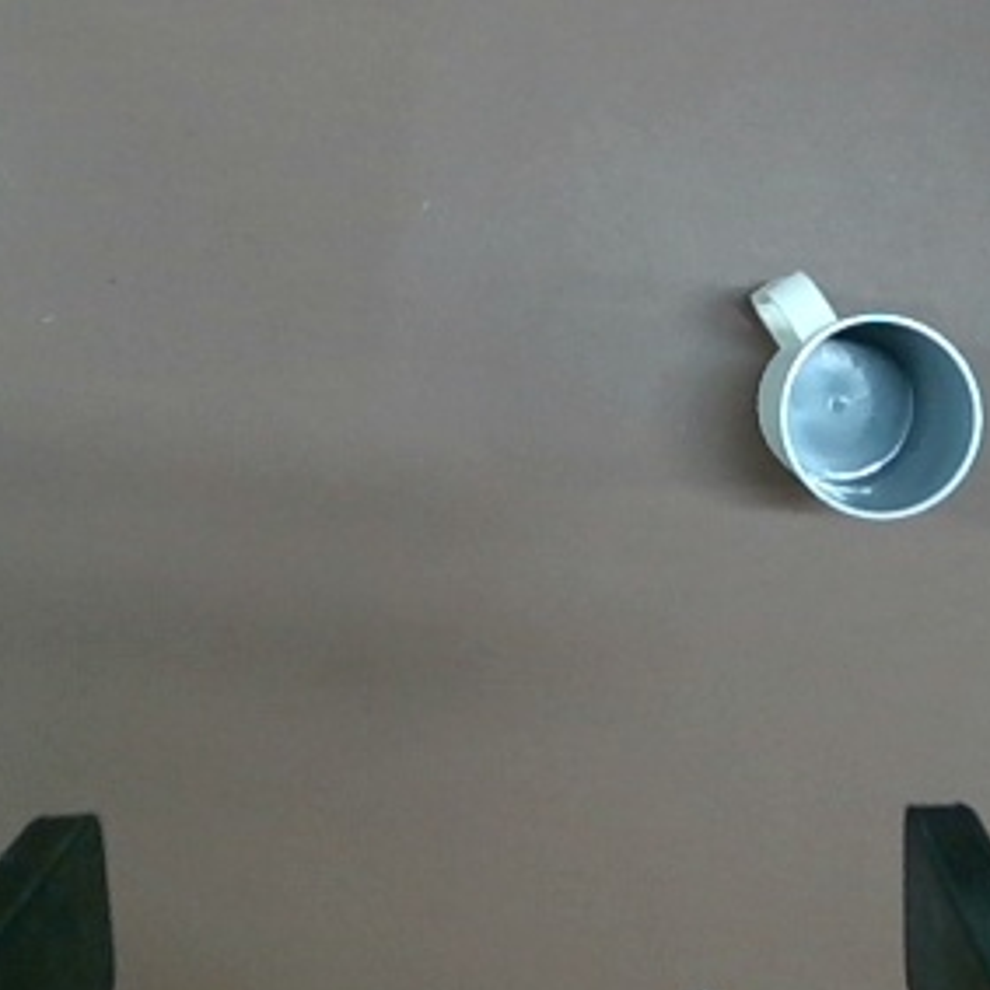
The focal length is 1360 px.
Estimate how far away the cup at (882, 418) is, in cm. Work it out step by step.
True size ≈ 9.6 cm
Edge pixels: (768, 371), (975, 456)
Size in pixels = √((975 - 768)² + (456 - 371)²) = 224 px
Depth = focal length · true size / size in pixels = 1360 · 9.6 / 224 = 58.3 cm
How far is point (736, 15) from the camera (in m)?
0.63
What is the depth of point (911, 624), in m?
0.64
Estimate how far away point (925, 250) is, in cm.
63.5
